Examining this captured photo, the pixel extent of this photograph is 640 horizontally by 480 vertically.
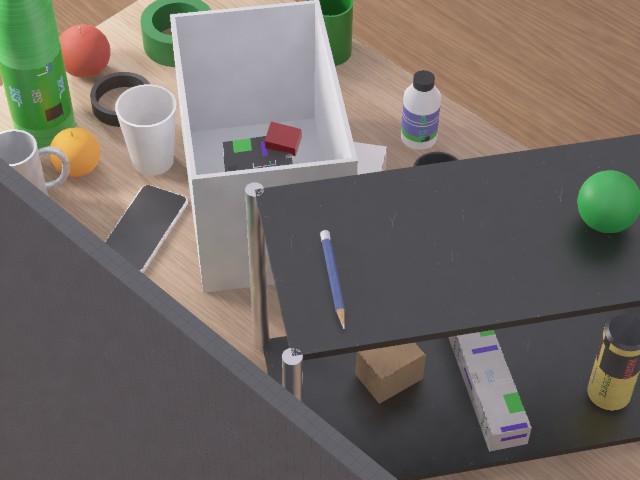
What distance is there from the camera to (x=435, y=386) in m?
1.65

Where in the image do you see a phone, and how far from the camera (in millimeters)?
(146,225), 1815 millimeters

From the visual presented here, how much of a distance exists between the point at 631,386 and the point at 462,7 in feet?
5.62

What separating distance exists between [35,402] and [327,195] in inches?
18.97

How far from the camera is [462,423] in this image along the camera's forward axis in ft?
5.30

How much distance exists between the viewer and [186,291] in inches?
69.05

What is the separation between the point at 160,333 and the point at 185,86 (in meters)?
0.72

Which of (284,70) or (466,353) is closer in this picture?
(466,353)

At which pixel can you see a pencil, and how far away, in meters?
(333, 276), 1.384 meters

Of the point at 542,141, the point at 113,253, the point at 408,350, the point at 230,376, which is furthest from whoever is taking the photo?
the point at 542,141

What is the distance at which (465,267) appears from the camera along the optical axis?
55.30 inches

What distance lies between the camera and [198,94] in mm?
1884

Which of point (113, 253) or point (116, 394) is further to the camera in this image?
point (116, 394)

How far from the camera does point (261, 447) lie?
3.945 feet

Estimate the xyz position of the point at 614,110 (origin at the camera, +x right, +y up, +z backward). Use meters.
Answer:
(0.645, 0.284, -2.926)

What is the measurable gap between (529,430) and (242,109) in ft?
2.12

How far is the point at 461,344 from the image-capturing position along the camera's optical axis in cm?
164.3

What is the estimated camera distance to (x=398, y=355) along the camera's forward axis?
1.61 meters

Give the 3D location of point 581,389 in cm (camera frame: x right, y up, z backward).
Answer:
(32.2, -18.4, -164.7)
